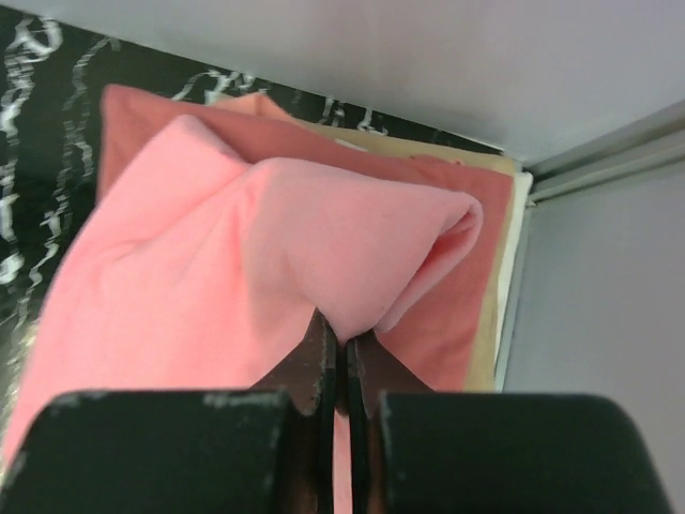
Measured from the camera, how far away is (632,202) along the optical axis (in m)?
0.292

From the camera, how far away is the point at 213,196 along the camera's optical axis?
0.615 ft

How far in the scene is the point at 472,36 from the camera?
0.231 meters

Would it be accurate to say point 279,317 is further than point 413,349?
No

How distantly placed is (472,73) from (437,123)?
0.080 m

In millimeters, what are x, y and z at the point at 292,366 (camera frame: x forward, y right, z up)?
(92, -12, -23)

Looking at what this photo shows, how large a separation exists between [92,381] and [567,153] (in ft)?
1.214

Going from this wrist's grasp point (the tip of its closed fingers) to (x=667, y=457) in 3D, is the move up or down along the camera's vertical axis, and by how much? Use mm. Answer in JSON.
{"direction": "down", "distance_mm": 90}

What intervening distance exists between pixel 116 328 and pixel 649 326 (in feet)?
1.003

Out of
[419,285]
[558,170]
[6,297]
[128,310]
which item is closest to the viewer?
[419,285]

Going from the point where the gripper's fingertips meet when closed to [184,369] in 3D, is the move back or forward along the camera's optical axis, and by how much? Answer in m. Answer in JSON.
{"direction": "forward", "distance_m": 0.031}

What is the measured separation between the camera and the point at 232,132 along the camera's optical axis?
0.778 ft

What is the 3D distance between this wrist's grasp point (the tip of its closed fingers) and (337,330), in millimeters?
33

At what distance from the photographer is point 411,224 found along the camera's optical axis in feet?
0.383

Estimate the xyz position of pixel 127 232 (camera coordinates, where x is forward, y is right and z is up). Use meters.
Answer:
(0.209, -0.110, 0.014)

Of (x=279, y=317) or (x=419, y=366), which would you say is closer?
(x=279, y=317)

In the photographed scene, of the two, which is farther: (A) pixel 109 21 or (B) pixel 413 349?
(A) pixel 109 21

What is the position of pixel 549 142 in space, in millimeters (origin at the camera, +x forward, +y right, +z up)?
(338, 165, 96)

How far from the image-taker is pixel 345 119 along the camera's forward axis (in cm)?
34.2

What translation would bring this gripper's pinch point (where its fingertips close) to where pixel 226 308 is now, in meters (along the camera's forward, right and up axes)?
(0.020, -0.047, 0.000)

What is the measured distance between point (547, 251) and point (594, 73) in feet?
0.558

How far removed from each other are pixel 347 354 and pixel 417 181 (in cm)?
18.2

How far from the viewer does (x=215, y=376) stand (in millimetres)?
174

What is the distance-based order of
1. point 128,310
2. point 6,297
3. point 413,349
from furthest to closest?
point 6,297
point 413,349
point 128,310

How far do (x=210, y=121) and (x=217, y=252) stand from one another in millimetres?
102

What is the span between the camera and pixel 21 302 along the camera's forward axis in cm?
29.3

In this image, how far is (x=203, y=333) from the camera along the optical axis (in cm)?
17.5
